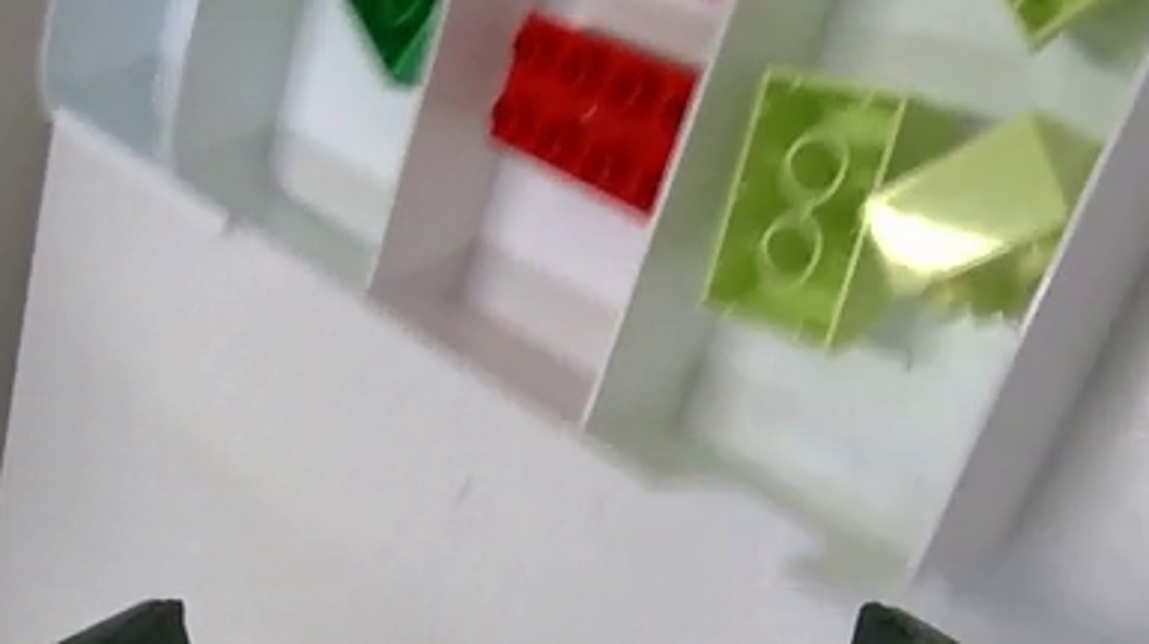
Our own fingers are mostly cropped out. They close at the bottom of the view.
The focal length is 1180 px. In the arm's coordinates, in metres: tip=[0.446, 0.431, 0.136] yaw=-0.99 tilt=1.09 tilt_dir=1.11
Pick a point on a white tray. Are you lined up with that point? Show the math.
White tray: pixel (905, 445)
Spot straight below the gripper: (948, 582)
Offset right in the picture ~ -0.008 m
Offset up in the picture ~ 0.027 m
Picture right, in the arm's axes = (cos(yaw), sin(yaw)) = (cos(-0.99), sin(-0.99)) = (0.549, -0.836)
Picture up, in the arm's axes = (-sin(yaw), cos(yaw)) = (0.836, 0.549)
Move = offset right * picture right + offset up * picture up = -0.008 * (0.549, -0.836) + 0.027 * (0.836, 0.549) = (0.018, 0.022) m
Target = tip + move = (0.446, 0.431) + (0.018, 0.022) = (0.464, 0.453) m
Length of the move = sqrt(0.018**2 + 0.022**2) = 0.028 m
Lined up (within 0.02 m)? 0.028 >= 0.02, so no
